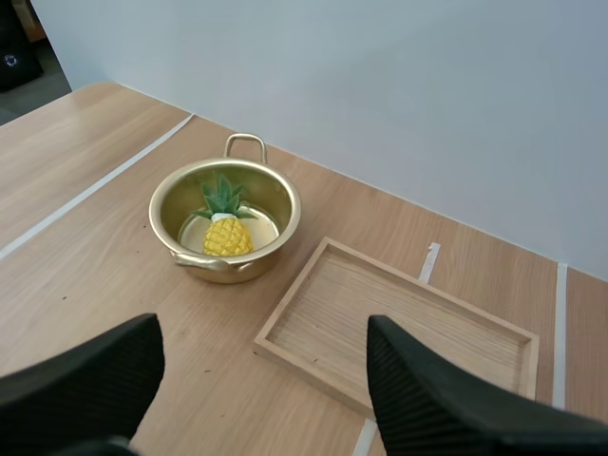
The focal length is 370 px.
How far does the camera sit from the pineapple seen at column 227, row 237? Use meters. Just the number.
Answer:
0.39
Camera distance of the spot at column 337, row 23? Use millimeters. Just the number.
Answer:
422
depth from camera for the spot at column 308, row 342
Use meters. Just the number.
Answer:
0.38
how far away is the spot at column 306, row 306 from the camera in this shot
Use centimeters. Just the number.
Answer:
40
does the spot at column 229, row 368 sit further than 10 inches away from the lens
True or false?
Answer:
True.
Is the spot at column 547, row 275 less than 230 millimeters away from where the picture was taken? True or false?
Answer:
False.
